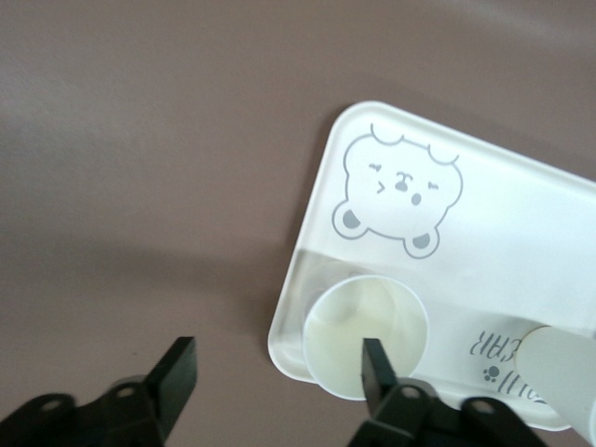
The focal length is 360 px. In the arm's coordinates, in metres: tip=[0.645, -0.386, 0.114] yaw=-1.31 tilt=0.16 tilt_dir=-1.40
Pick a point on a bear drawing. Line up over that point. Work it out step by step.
Bear drawing: at (399, 191)
Spot straight below the gripper: (263, 292)
Offset right in the picture ≈ 0.109 m
Offset up in the picture ≈ 0.076 m
Picture right, in the arm's axes = (cos(yaw), sin(yaw)) = (cos(-1.31), sin(-1.31)) = (0.258, -0.966)
Picture up, in the arm's axes = (-sin(yaw), cos(yaw)) = (0.966, 0.258)
Move = offset right × picture right + offset up × picture up = 0.109 × (0.258, -0.966) + 0.076 × (0.966, 0.258) = (0.102, -0.086) m
New position = tip + move = (0.645, -0.386) + (0.102, -0.086) = (0.747, -0.472) m
Distance to move = √(0.102² + (-0.086)²) = 0.133 m
Already lined up (within 0.02 m)? 0.133 ≥ 0.02, so no
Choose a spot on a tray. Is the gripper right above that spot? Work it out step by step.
Tray: at (522, 233)
Spot straight below the gripper: (263, 292)
Offset right in the picture ≈ 0.223 m
Offset up in the picture ≈ 0.038 m
Picture right, in the arm's axes = (cos(yaw), sin(yaw)) = (cos(-1.31), sin(-1.31)) = (0.258, -0.966)
Picture up, in the arm's axes = (-sin(yaw), cos(yaw)) = (0.966, 0.258)
Move = offset right × picture right + offset up × picture up = 0.223 × (0.258, -0.966) + 0.038 × (0.966, 0.258) = (0.094, -0.206) m
New position = tip + move = (0.645, -0.386) + (0.094, -0.206) = (0.739, -0.592) m
Distance to move = √(0.094² + (-0.206)²) = 0.226 m
Lined up (within 0.02 m)? 0.226 ≥ 0.02, so no
